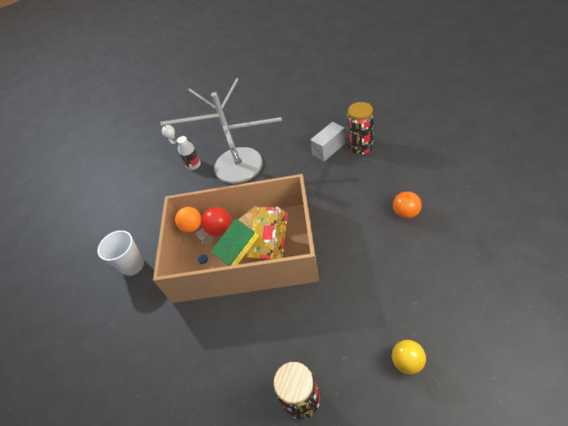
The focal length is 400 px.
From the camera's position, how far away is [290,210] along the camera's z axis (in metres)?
1.146

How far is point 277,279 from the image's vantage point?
0.971 m

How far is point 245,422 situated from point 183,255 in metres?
0.467

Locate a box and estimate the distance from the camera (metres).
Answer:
[268, 233], 0.981 metres

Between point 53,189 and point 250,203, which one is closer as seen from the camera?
point 250,203

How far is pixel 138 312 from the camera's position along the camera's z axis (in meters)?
1.022

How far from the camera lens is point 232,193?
1.091 meters

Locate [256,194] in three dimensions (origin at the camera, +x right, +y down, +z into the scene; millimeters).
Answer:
(-75, -50, 1105)

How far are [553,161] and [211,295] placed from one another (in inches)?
39.49

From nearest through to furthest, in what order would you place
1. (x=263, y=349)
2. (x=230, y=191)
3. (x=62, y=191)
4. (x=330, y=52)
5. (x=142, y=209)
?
1. (x=263, y=349)
2. (x=230, y=191)
3. (x=142, y=209)
4. (x=62, y=191)
5. (x=330, y=52)

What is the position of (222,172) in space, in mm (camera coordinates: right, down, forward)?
(-196, -128, 1270)

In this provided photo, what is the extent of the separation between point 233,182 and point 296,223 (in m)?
0.260

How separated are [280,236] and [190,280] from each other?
0.240m

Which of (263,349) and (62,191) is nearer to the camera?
(263,349)

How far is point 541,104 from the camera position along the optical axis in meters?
1.257

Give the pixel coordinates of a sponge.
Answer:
(234, 243)

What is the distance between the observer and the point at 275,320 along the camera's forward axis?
95.2cm

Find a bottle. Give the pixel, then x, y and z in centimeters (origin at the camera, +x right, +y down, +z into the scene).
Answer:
(188, 153), at (-30.2, -18.7, 126.7)

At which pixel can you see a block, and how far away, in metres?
[327,141], 1.208 metres

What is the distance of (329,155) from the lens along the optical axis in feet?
4.117

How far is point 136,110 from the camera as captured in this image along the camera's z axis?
1.582 meters
